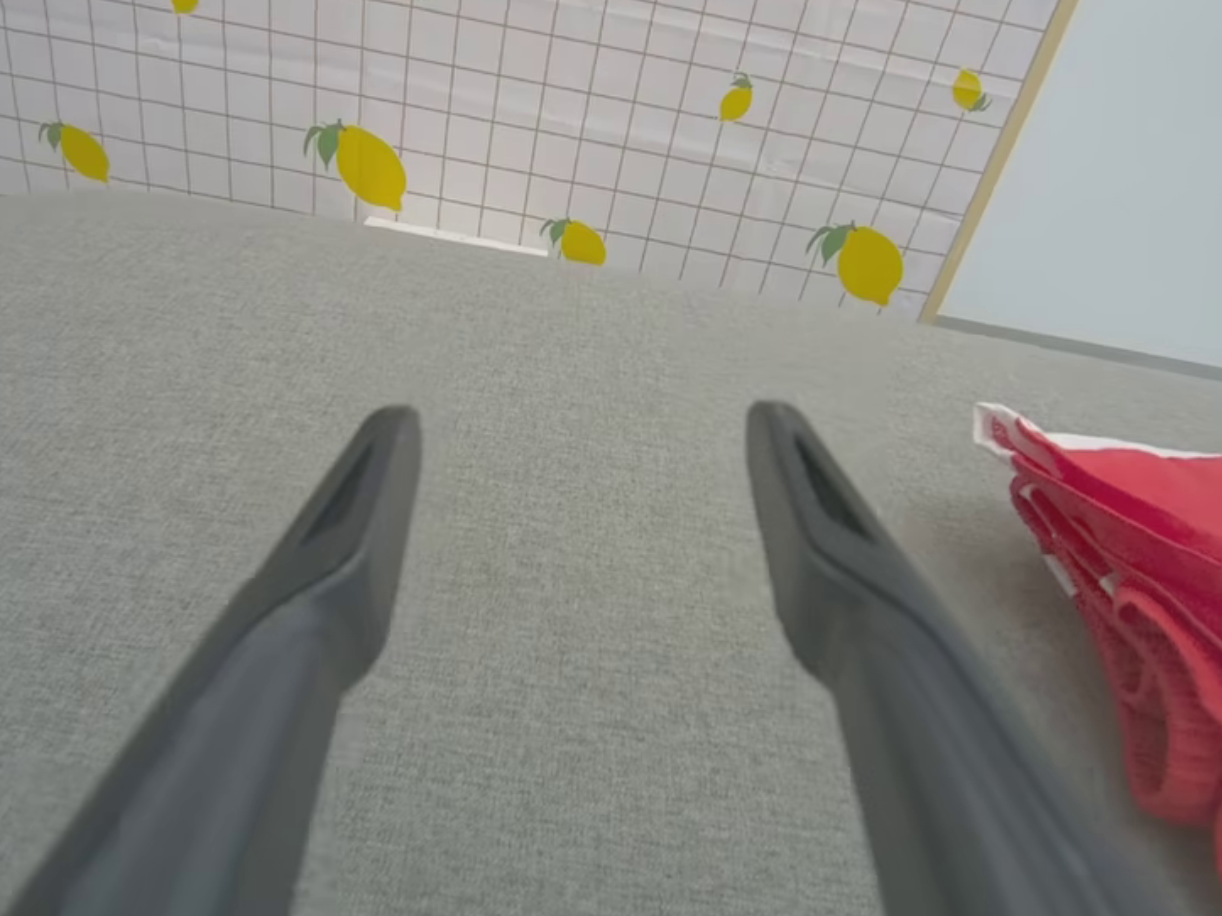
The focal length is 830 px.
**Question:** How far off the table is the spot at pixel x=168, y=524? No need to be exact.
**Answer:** Its height is 0 mm.

